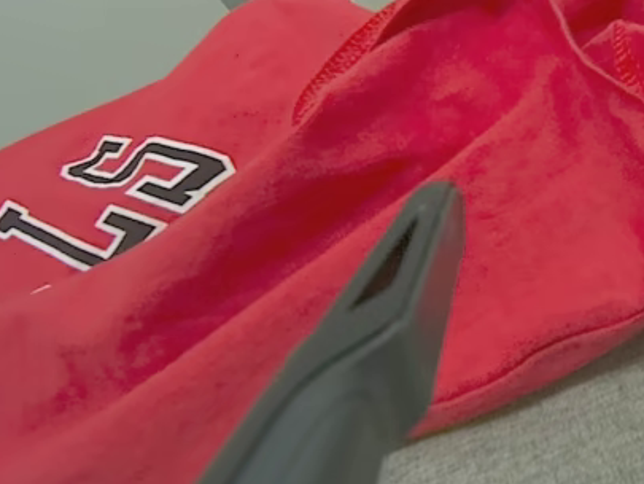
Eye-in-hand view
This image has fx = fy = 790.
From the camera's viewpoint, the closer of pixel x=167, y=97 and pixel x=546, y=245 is pixel x=546, y=245.
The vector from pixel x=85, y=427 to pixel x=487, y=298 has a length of 4.2 in.
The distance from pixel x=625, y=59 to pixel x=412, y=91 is 2.2 in.
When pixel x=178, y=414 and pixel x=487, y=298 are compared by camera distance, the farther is pixel x=178, y=414.
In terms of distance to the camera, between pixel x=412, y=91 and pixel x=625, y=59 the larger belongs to pixel x=412, y=91.
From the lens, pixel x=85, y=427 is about 8.9 in away.
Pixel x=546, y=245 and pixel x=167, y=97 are 7.5 in apart.
